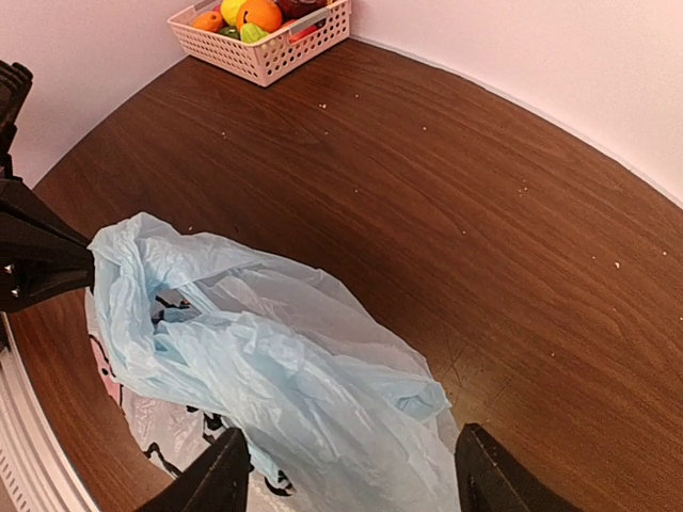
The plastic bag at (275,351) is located 5 centimeters from the end effector's fingertips.
